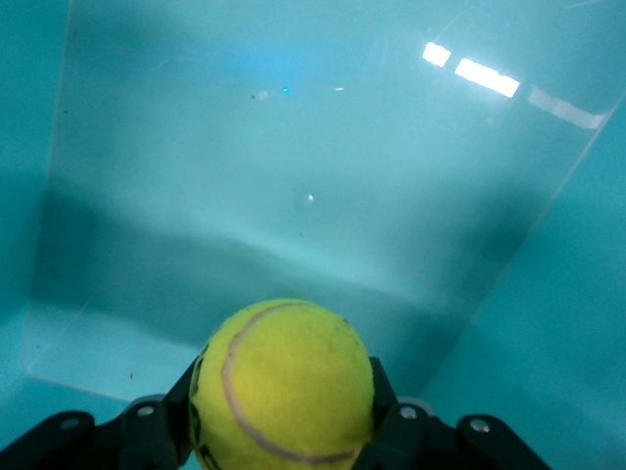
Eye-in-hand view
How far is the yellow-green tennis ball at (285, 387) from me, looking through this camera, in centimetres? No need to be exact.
12

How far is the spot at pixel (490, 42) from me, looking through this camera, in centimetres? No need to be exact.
15

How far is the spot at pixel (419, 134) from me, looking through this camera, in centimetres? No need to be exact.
16

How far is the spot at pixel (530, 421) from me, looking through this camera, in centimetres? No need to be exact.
15

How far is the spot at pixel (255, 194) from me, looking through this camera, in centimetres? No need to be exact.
17

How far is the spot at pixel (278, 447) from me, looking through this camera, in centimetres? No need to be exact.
12

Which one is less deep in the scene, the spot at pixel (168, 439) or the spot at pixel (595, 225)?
spot at pixel (168, 439)

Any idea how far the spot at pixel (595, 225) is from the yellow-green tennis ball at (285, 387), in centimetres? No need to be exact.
14

